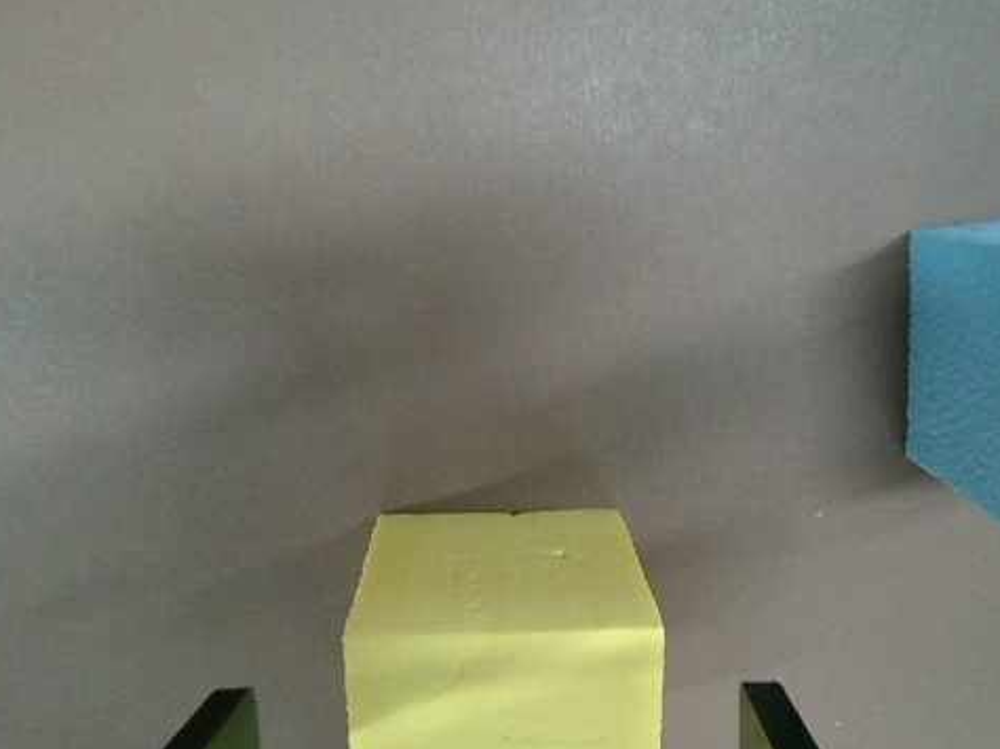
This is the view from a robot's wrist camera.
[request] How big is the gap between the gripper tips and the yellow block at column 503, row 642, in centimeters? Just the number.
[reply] 1.8
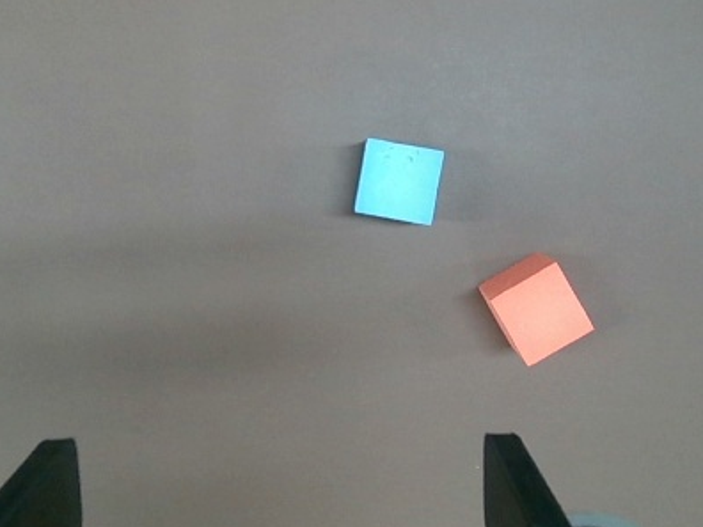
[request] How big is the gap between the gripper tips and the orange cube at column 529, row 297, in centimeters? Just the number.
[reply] 41.1
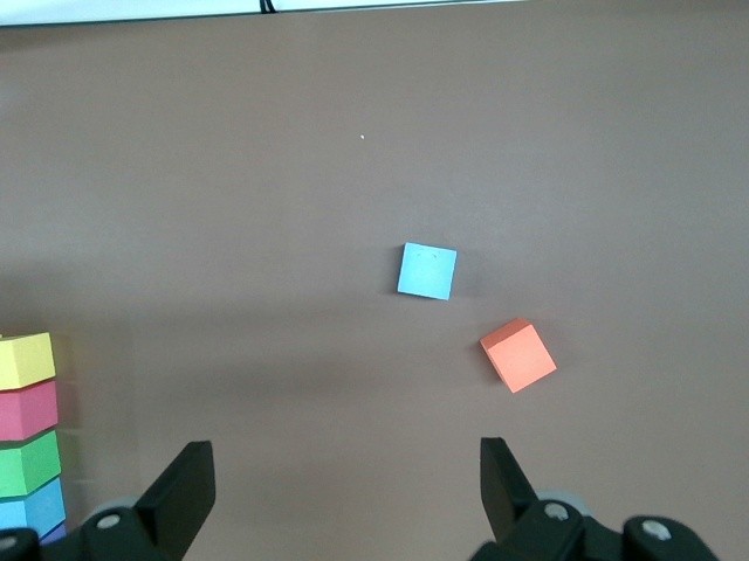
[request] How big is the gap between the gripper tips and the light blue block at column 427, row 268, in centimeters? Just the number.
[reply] 38.4
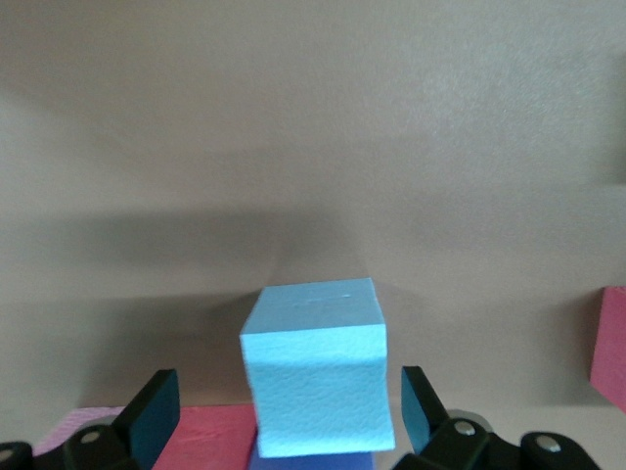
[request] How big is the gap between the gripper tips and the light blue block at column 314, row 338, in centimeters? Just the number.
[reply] 3.1
